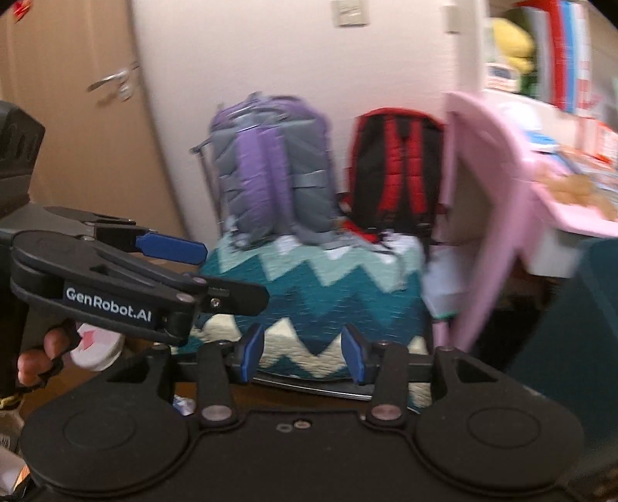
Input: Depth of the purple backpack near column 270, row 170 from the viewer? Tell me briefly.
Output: It's roughly 67.2 cm from the lens.
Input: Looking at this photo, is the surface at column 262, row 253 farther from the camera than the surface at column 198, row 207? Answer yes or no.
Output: No
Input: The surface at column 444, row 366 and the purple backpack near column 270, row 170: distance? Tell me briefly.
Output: Roughly 65.9 cm in a straight line.
